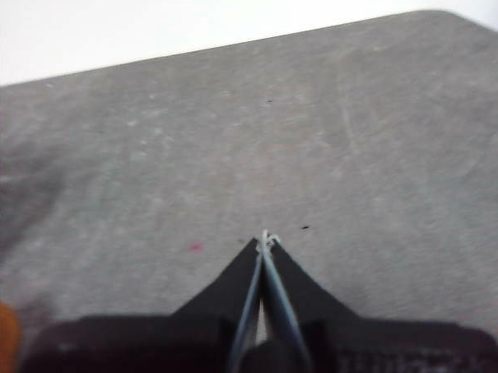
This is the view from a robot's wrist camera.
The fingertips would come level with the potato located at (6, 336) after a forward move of 6.4 centimeters.
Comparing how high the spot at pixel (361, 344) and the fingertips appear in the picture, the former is lower.
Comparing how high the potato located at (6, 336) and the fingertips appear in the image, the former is lower.
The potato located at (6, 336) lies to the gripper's left.
